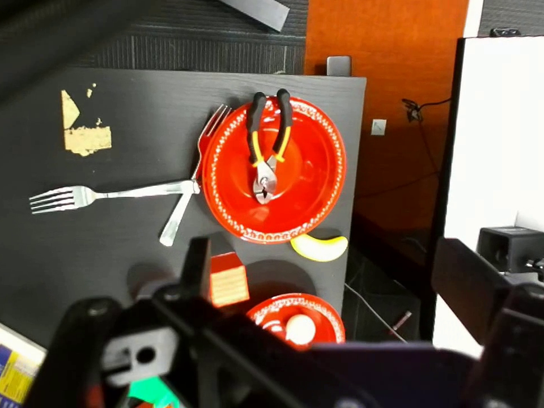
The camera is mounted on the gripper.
Let me know the depth of point <487, 51>. Use m.
About 0.726m.
What's the z-distance of the red bowl at <313, 165> from the camera? Use m.
About 0.541m.
Quick one: depth of the black counter at <148, 130>? Use m.
About 0.479m.
